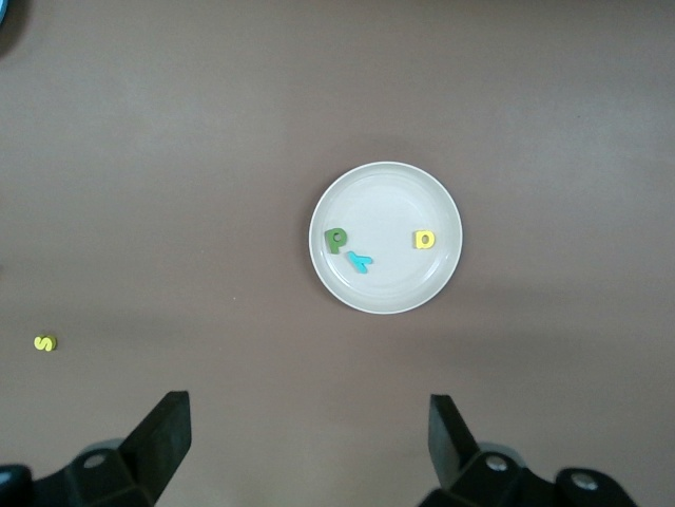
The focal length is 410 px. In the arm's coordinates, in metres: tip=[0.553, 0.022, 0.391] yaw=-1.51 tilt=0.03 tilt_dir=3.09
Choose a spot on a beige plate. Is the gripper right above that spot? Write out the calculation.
Beige plate: pixel (385, 202)
Going straight down, the gripper lands at: (330, 259)
Offset right in the image ~ 0.075 m
Offset up in the image ~ 0.074 m
Image right, in the arm's axes = (cos(yaw), sin(yaw)) = (cos(-1.51), sin(-1.51)) = (0.061, -0.998)
Image up, in the arm's axes = (-sin(yaw), cos(yaw)) = (0.998, 0.061)
Move = offset right * image right + offset up * image up = 0.075 * (0.061, -0.998) + 0.074 * (0.998, 0.061) = (0.078, -0.070) m
Target = tip + move = (0.553, 0.022) + (0.078, -0.070) = (0.631, -0.048) m
Distance to move = sqrt(0.078**2 + (-0.070)**2) = 0.105 m
Lined up (within 0.02 m)? 0.105 >= 0.02, so no
